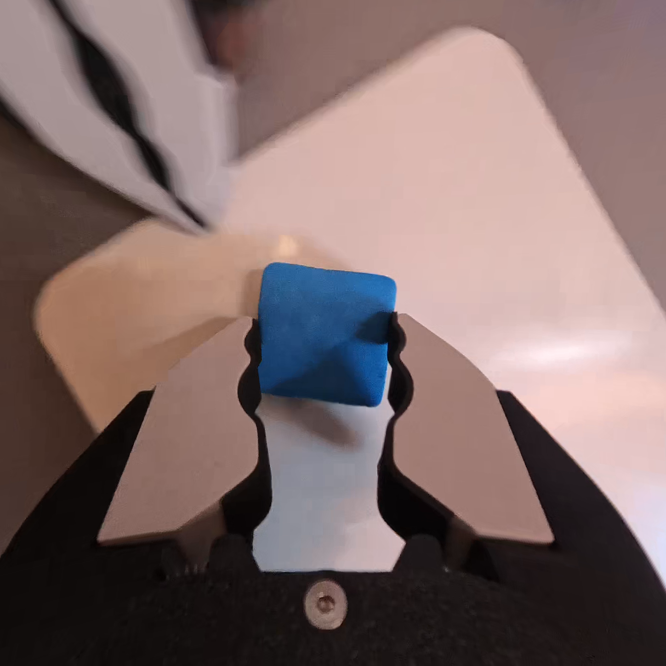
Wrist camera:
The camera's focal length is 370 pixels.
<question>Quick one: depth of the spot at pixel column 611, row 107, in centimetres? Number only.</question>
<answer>15.8</answer>
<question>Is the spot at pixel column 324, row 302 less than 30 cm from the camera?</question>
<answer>Yes</answer>
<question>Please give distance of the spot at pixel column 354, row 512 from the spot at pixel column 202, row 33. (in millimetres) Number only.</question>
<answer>174</answer>
